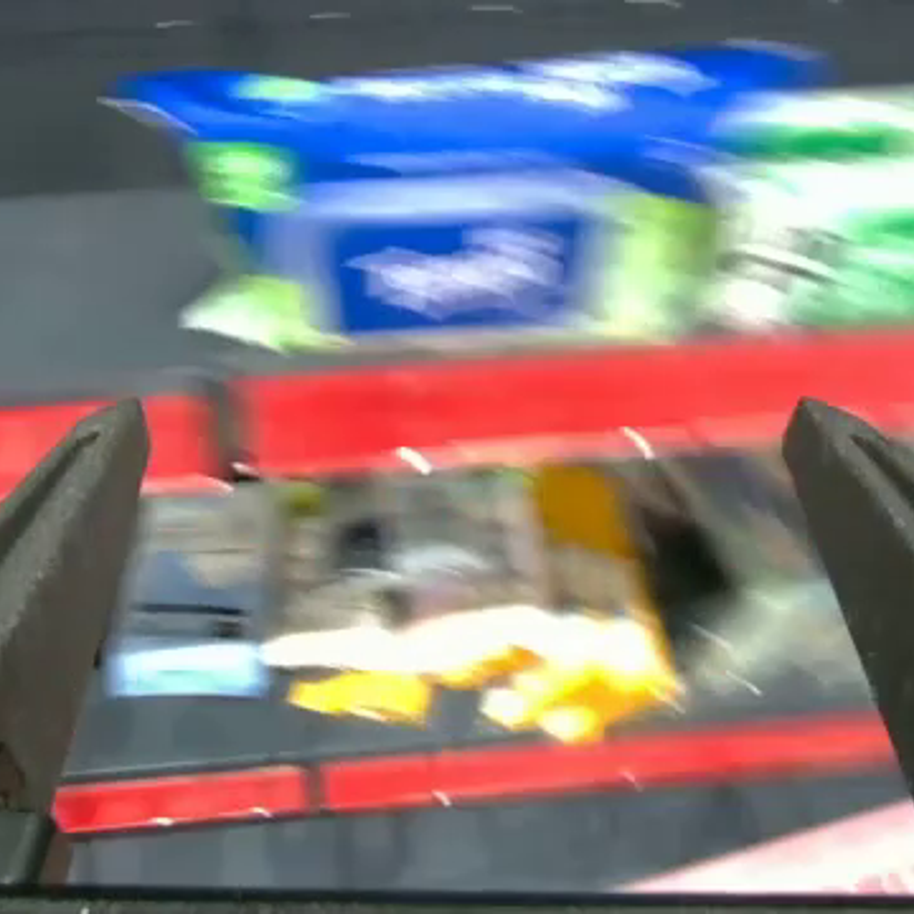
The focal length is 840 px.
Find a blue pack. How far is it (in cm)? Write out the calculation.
Location: (448, 199)
Endpoints: (462, 67), (475, 329)
Span in pixels = sqrt((475 - 462)**2 + (329 - 67)**2) = 262 px
True span ~ 8.6 cm
Distance = focal length * true span / span in pixels = 840 * 8.6 / 262 = 27.6 cm
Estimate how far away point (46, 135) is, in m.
0.457
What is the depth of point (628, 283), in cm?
29.1
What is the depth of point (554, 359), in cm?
31.5
